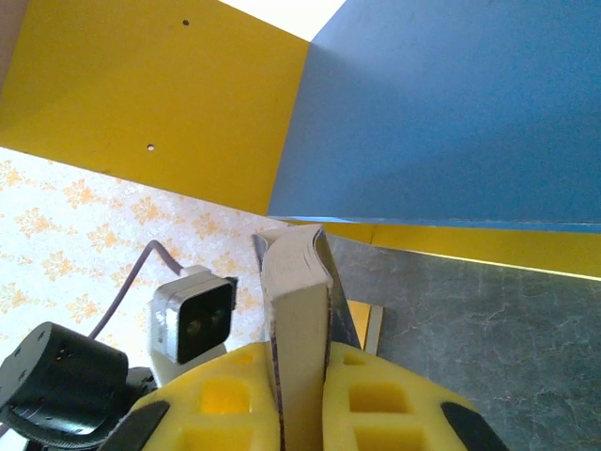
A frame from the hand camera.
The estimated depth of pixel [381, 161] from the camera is 19.9 centimeters.
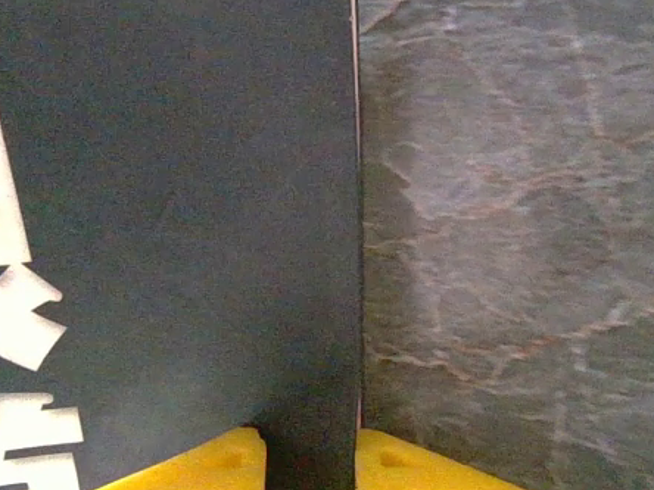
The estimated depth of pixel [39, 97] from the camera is 8.0 centimeters.
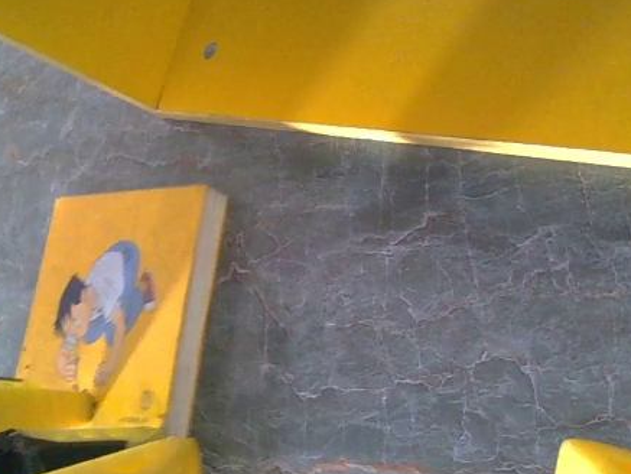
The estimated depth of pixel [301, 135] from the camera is 27.3 centimeters.
